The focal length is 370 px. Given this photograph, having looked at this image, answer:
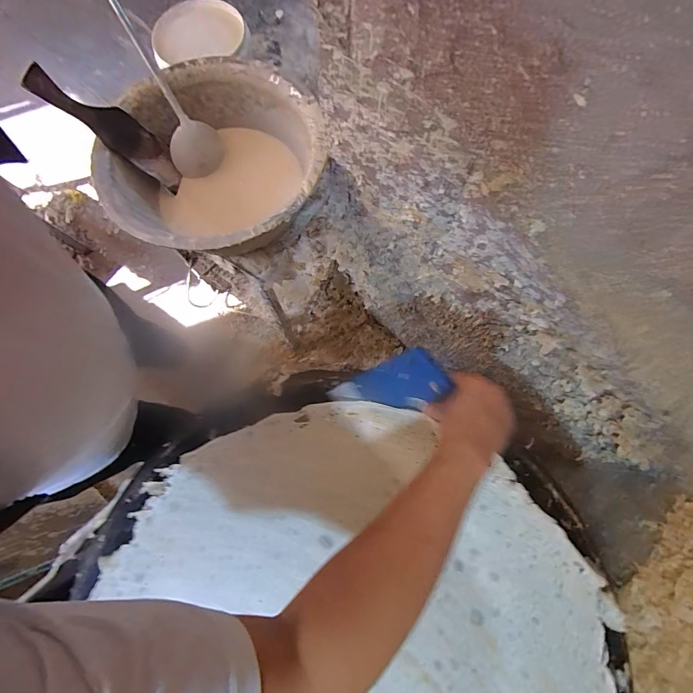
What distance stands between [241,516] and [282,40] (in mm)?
1874

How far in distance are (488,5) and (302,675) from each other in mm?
491

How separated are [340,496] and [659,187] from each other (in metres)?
0.436

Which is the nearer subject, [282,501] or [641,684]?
[282,501]

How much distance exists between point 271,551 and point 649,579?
0.534 meters

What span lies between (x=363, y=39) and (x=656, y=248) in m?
0.381

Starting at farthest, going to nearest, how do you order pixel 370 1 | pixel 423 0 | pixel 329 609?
pixel 370 1 > pixel 423 0 > pixel 329 609

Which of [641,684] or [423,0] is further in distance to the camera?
[641,684]

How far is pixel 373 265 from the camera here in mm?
875

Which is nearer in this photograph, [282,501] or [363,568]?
[363,568]

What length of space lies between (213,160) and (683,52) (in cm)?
75.3

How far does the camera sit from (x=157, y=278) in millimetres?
1345

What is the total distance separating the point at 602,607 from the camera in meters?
0.389

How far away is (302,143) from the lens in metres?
0.806

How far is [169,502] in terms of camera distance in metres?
0.445

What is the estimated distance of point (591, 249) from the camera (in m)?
0.403

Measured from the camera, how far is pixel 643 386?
0.509 m

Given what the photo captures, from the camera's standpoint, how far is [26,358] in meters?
0.227

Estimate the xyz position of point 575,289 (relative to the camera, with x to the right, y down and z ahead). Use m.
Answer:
(0.287, -0.071, 0.464)

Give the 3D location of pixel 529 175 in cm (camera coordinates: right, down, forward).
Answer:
(19.5, -18.2, 39.5)

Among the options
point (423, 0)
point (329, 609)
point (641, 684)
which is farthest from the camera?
point (641, 684)

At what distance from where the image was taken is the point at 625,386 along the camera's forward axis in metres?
0.542

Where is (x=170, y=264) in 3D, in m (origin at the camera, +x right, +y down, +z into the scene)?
(-0.647, -0.299, 1.359)
